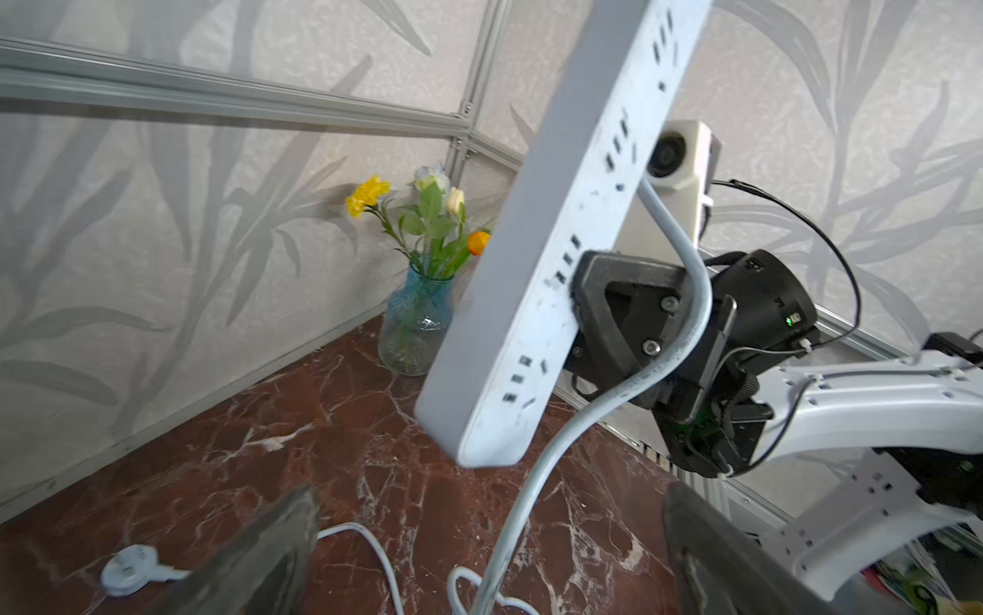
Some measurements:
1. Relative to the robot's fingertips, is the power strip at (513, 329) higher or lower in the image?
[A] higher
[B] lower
[A] higher
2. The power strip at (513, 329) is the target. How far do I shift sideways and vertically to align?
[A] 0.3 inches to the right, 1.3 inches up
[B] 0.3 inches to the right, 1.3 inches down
[A] 0.3 inches to the right, 1.3 inches up
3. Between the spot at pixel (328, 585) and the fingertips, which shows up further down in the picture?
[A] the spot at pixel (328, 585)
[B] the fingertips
[A] the spot at pixel (328, 585)
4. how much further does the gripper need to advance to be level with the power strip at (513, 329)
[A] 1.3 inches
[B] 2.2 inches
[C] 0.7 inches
[A] 1.3 inches
